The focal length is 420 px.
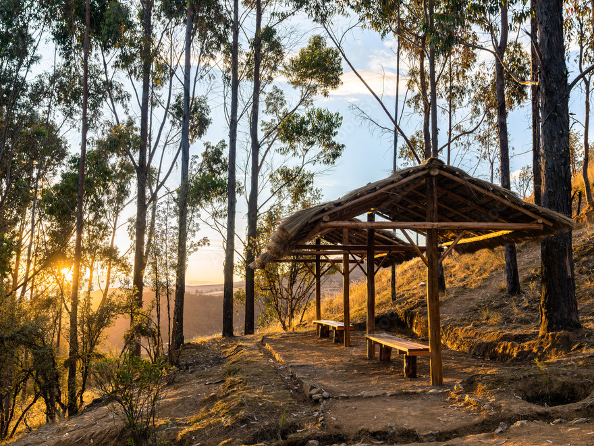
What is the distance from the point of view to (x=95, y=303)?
1423cm

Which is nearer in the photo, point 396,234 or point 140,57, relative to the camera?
point 396,234

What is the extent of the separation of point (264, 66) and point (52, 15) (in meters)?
8.37

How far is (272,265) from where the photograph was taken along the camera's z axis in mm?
15645

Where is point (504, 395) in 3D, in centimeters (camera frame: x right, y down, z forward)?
(236, 196, 465)

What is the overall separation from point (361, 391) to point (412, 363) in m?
1.15

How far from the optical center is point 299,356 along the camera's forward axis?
8.47m

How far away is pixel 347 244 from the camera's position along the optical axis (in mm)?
9511

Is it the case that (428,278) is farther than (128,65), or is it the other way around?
(128,65)

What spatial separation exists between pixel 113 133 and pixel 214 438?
45.5ft

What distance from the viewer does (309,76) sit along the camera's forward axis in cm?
1859

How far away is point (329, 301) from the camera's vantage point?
2075 cm

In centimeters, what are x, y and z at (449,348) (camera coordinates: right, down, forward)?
(348, 285, 936)

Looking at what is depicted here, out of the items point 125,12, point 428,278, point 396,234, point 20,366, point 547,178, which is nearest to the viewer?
point 428,278

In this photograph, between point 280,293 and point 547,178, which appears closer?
point 547,178

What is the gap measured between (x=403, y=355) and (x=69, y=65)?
58.5 feet

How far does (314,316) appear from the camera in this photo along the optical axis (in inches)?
706

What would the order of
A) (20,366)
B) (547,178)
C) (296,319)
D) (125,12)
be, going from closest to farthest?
(547,178) < (20,366) < (125,12) < (296,319)

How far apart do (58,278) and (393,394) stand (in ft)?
49.3

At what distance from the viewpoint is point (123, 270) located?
57.4 ft

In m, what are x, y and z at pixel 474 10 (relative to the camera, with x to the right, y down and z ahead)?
(4.27, -5.09, 9.86)

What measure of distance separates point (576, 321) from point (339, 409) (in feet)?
14.7

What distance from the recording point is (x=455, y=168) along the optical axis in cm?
591
